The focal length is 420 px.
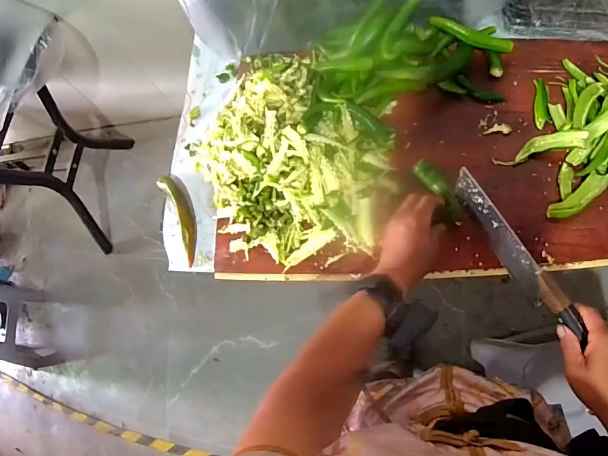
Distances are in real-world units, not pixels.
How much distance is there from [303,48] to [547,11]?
0.43 m

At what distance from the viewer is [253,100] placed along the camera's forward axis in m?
0.61

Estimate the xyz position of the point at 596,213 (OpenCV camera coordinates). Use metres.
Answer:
(0.419, -0.015, 0.495)

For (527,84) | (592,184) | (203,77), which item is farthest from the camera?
(203,77)

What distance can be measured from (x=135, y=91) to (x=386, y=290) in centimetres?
138.2

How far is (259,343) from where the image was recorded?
134.2cm

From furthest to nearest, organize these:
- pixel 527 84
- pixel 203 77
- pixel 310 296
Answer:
pixel 310 296 → pixel 203 77 → pixel 527 84

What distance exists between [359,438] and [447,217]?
0.35 metres

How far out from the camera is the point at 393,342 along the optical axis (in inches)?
17.64

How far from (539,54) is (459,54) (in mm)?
163

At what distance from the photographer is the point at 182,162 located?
2.313 feet

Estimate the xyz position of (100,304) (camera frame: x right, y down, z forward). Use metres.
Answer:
(-0.827, 0.312, 1.515)

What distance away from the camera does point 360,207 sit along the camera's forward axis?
581 mm

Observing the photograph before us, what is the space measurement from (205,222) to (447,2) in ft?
1.69

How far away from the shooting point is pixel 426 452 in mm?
254

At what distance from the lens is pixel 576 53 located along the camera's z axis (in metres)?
0.56

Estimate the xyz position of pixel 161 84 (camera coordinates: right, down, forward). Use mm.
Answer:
(-552, -514, 1427)

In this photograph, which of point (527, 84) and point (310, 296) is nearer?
point (527, 84)

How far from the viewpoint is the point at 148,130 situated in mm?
1708

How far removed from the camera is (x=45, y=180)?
1.29 meters

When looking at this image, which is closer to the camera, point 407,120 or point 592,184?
point 592,184

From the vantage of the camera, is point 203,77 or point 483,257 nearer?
point 483,257

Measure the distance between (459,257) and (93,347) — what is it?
4.906 ft
